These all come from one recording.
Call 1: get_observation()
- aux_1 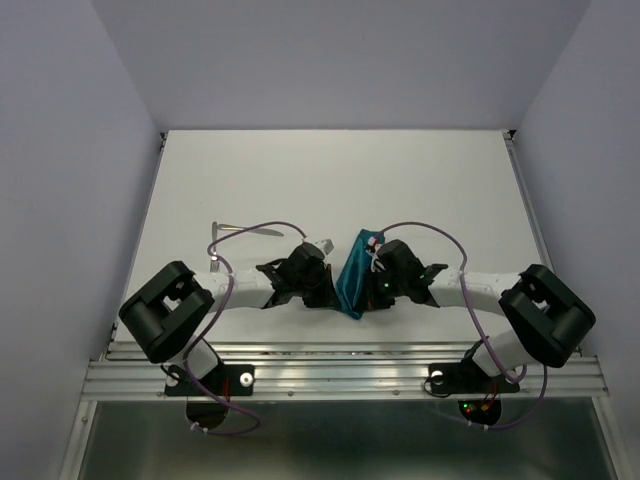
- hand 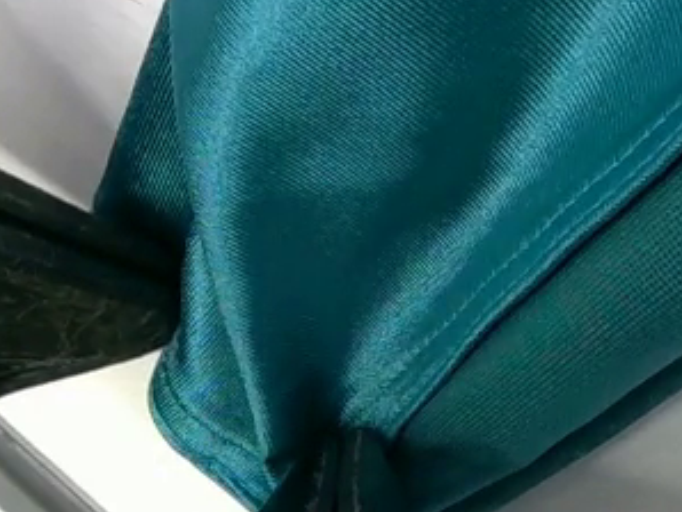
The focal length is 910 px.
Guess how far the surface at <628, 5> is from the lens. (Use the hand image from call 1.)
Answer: about 9.6 cm
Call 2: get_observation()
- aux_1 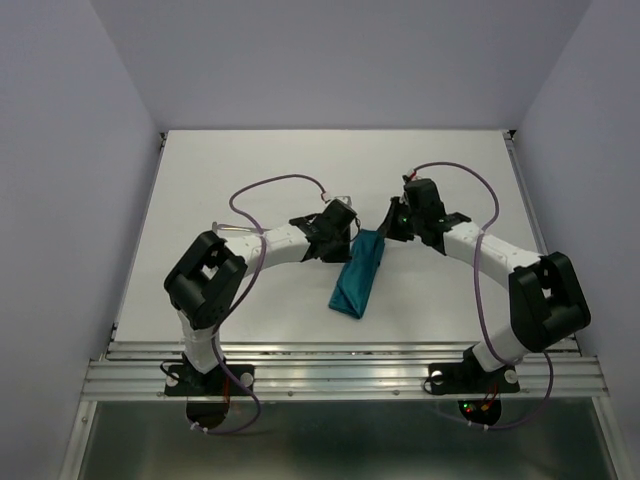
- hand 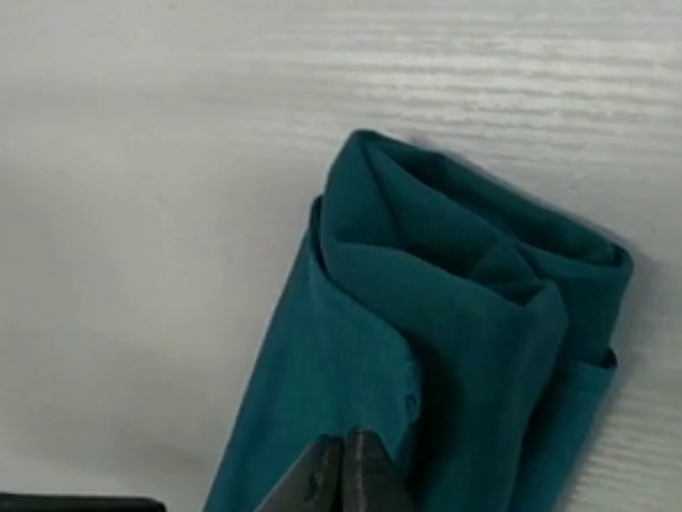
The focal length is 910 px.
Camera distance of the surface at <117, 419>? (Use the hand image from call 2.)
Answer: about 28.6 cm
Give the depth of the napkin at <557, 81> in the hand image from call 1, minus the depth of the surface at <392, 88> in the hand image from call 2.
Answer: -11.9 cm
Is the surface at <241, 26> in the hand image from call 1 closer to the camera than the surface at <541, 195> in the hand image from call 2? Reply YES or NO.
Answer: YES
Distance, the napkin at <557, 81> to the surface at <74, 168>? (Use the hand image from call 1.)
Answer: about 10.3 cm
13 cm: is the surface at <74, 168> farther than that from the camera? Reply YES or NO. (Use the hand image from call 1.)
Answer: YES
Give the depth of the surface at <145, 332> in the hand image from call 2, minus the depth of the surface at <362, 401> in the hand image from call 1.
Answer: 13.9 cm
